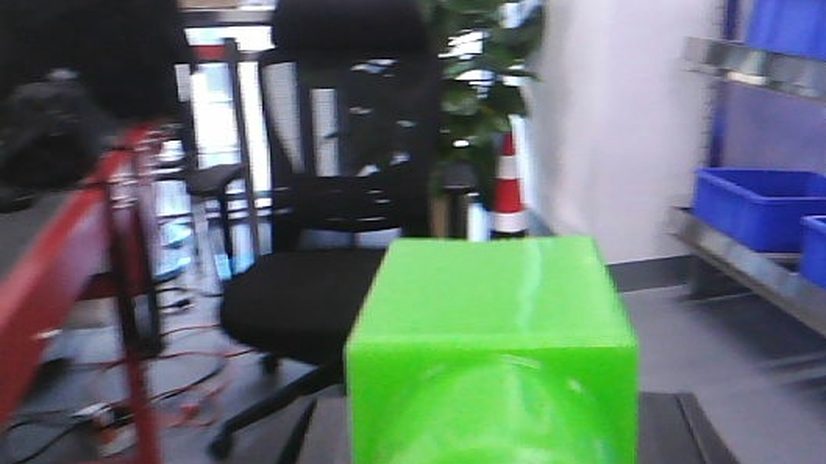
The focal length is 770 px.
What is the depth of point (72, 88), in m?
1.310
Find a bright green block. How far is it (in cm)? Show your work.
Pixel: (492, 353)
Edge pixels: (352, 435), (636, 435)
Size in pixels = 636 - 352 = 284 px
Actual size ≈ 3.2 cm
Depth = focal length * actual size / size in pixels = 770 * 3.2 / 284 = 8.7 cm
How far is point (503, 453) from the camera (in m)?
0.074
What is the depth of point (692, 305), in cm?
250.3
